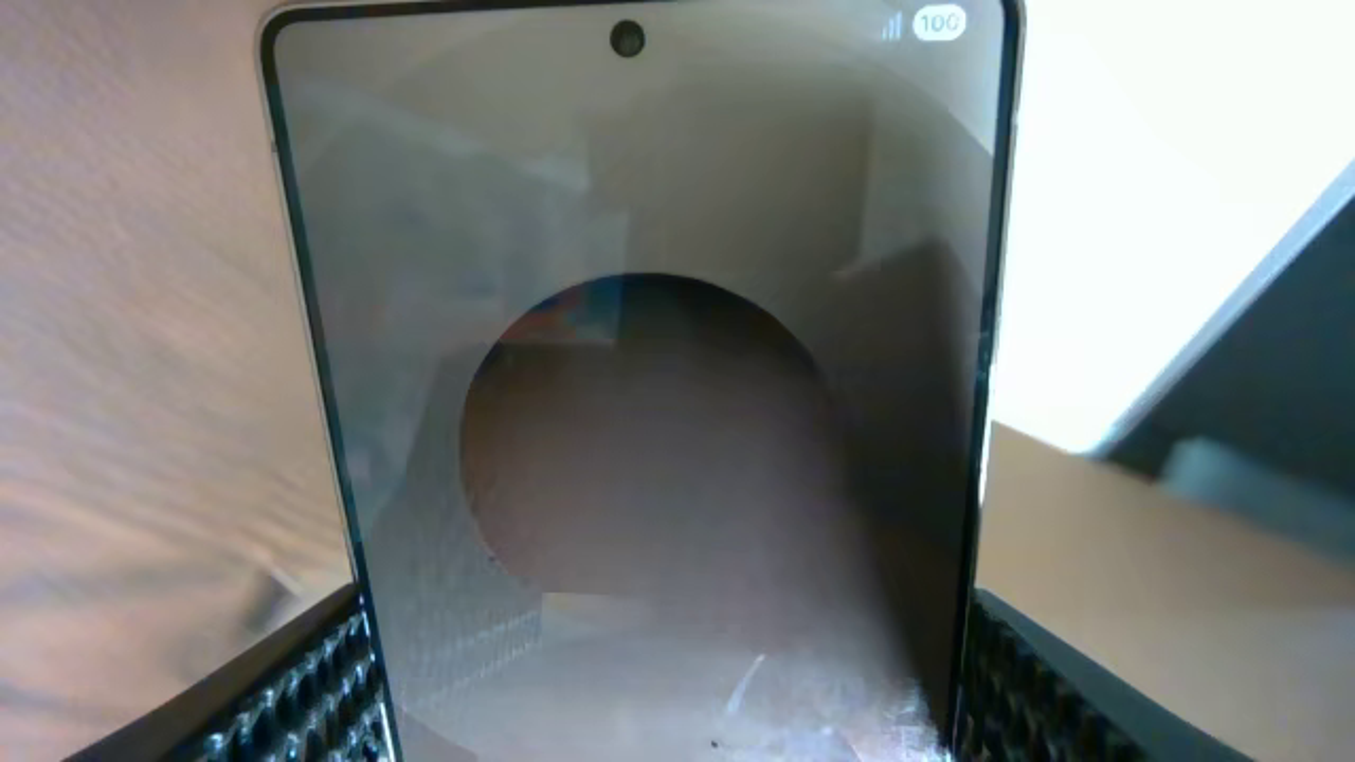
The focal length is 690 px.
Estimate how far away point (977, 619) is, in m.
0.084
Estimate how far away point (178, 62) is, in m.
0.205
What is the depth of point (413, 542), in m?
0.085
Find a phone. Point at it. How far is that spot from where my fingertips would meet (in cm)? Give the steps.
Where the fingertips would meet: pixel (676, 625), depth: about 9.5 cm
Phone: pixel (646, 204), depth: about 7.3 cm
Forward = object depth - fingertip depth = 7.3 - 9.5 = -2.2 cm
Right of the fingertips: about -0.3 cm
Down from the fingertips: about -5.3 cm
Total distance = sqrt(forward^2 + right^2 + down^2) = sqrt((-2.2)^2 + (-0.3)^2 + (-5.3)^2) = 5.7 cm
